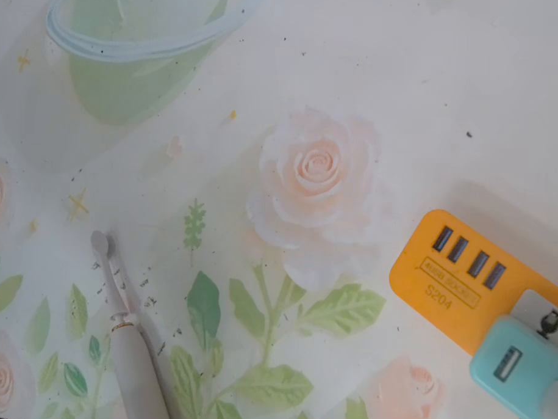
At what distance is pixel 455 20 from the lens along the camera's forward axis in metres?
0.247

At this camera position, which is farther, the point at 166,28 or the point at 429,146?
the point at 166,28

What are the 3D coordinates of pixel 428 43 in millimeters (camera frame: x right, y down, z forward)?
(96, -99, 256)

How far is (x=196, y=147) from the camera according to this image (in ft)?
1.171

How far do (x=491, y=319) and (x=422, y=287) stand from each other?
0.038 metres

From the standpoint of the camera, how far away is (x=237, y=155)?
331 millimetres

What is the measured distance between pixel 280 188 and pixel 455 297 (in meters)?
0.152

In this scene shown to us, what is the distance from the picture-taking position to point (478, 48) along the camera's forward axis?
0.235 meters

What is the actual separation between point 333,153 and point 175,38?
7.49 inches

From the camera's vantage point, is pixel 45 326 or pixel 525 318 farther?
pixel 45 326

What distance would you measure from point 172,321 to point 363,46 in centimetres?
23.6

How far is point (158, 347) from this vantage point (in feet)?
1.126

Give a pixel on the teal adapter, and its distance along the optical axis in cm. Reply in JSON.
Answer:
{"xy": [528, 374], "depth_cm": 12.8}

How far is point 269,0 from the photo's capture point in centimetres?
34.0

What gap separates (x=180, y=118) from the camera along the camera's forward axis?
1.223ft

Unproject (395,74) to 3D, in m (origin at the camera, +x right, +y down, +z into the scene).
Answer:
(0.077, -0.082, 0.266)

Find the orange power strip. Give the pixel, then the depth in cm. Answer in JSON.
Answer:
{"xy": [446, 305], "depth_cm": 19.1}

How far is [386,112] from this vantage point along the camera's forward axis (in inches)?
10.41

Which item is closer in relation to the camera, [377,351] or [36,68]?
[377,351]
